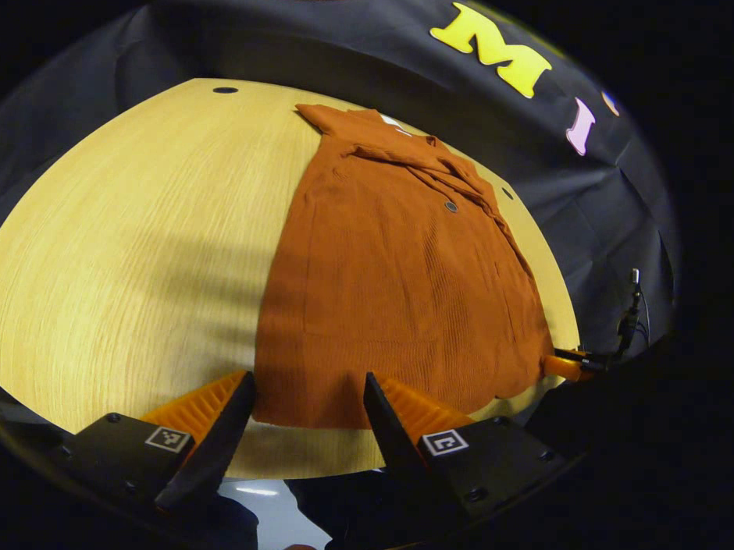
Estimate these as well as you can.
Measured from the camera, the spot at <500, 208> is 0.52 meters away.
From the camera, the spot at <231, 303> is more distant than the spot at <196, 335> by 0.02 meters.
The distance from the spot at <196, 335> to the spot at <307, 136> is 0.31 meters.
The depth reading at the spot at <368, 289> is 0.19 meters.
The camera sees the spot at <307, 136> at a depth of 0.29 meters.
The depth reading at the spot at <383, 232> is 0.24 meters.
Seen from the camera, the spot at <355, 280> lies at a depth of 0.19 meters.
